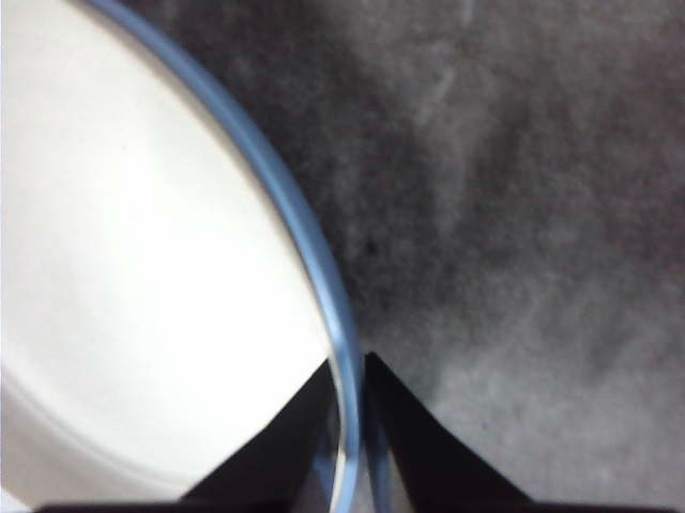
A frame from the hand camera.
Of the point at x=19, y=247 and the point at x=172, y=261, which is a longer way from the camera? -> the point at x=19, y=247
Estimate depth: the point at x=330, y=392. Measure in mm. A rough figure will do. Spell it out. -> one hundred millimetres
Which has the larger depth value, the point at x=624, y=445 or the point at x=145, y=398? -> the point at x=145, y=398
